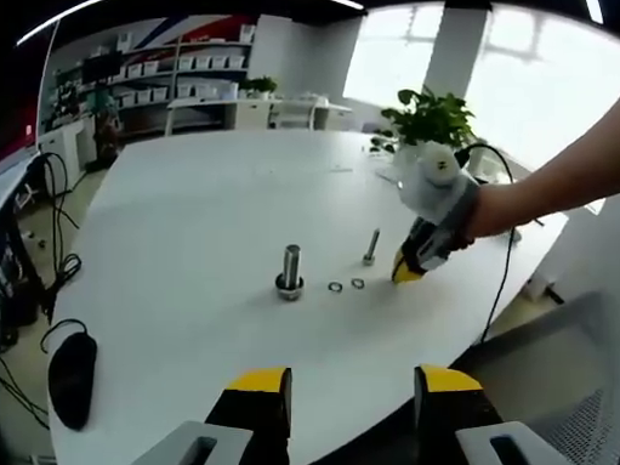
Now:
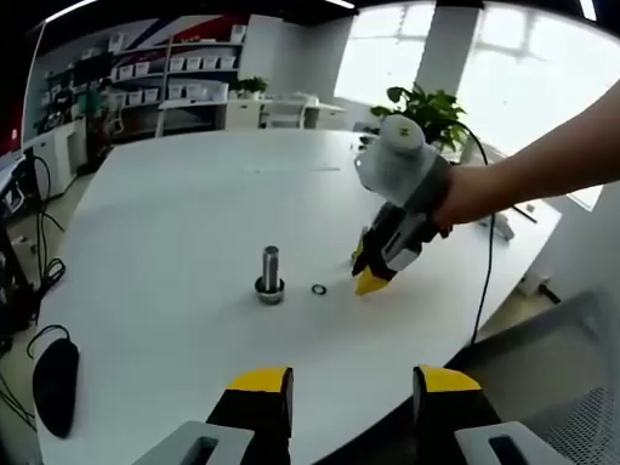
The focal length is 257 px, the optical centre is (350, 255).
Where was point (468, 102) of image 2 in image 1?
[477, 107]
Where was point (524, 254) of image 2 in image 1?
[531, 256]
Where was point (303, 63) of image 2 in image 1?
[312, 64]
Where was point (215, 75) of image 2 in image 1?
[224, 75]
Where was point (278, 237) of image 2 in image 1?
[295, 236]
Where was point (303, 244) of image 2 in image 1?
[319, 244]
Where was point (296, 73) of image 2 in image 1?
[305, 73]
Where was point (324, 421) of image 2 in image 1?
[341, 413]
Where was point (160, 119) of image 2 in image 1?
[170, 118]
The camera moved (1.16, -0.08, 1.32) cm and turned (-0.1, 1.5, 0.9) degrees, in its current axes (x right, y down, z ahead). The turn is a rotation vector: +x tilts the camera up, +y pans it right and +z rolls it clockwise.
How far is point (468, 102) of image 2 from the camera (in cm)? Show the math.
In image 1: (477, 107)
Lens distortion: too large to triangulate
Depth ≈ 222.5 cm
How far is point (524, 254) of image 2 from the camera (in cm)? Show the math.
In image 1: (531, 256)
Lens distortion: too large to triangulate
Depth ≈ 58.7 cm
